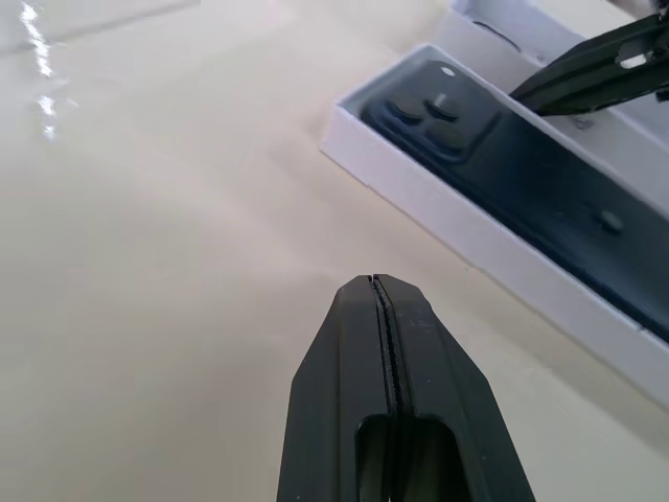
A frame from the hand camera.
Out of pixel [593, 159] and pixel [534, 227], the one further from the camera is pixel [593, 159].
Going straight from pixel [314, 207] to pixel [383, 230] covers twenty-six millimetres.
Relative to the camera, pixel [516, 230] sits at a depth of one hundred forty-three millimetres.
Straight-line distance, pixel [389, 359] to pixel [516, 230]: ninety-nine millimetres.
The camera sees pixel [389, 359] at a depth of sixty-five millimetres.
The camera sees pixel [314, 207] at a depth of one hundred forty-five millimetres.
Between pixel [593, 159] and pixel [433, 124], the distance is ninety-one millimetres.
